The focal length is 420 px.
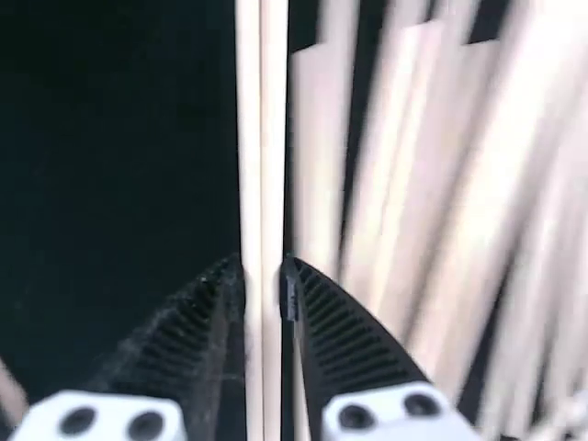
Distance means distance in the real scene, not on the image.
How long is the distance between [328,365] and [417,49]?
0.350 feet

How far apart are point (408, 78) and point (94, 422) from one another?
0.130 meters

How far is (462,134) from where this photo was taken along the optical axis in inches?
5.80

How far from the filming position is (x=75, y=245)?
151 millimetres

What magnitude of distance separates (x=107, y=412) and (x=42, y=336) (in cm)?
10.7

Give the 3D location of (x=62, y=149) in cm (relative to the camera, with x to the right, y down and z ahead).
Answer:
(-7.7, -2.2, 14.2)

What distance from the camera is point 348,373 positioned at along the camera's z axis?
3.43 inches

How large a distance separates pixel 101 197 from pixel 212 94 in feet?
0.174

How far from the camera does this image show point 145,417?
0.072m

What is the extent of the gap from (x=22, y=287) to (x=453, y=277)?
0.162m

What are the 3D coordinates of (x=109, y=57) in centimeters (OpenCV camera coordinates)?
(-5.8, -5.1, 13.6)

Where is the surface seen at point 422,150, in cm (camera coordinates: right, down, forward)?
(4.7, -2.3, 14.8)

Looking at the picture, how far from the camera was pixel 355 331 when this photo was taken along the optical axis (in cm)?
9.8

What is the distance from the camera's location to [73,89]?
137 mm

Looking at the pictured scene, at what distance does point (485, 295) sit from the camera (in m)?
0.166

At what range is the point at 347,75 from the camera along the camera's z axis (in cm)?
13.9

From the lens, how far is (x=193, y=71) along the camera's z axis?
139 mm

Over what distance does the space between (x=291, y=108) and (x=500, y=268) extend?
0.102 meters
